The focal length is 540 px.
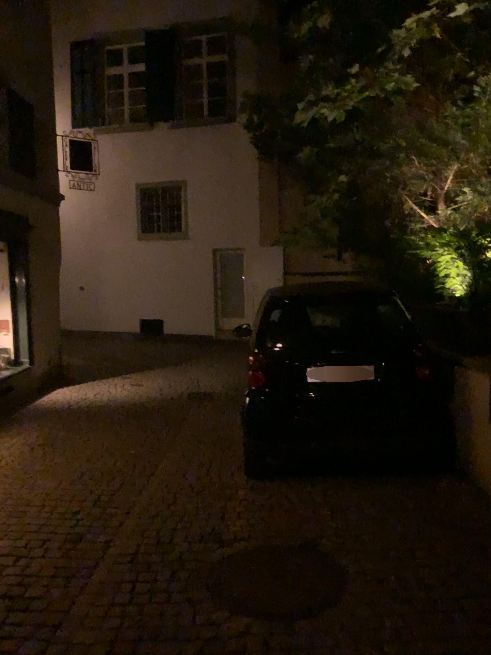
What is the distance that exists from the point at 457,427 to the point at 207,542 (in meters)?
2.24

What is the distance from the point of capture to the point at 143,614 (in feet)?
8.57

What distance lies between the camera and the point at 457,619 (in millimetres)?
2445

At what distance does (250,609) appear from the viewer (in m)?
2.60

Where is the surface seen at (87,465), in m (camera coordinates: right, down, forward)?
(-1.36, 1.26, 4.70)

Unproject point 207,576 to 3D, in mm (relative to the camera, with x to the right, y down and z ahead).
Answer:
(-200, 1369, 2918)

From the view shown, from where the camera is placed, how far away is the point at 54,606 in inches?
106

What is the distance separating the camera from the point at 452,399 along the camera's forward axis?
4.48 metres

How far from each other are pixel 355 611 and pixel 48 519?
7.07ft

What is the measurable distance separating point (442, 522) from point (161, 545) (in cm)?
174

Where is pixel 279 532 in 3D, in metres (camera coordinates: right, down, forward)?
(0.21, 1.32, 3.39)

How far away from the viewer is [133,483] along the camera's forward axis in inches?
169

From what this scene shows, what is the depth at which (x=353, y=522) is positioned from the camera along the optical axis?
136 inches

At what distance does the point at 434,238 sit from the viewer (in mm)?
4512

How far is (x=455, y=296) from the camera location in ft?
15.0
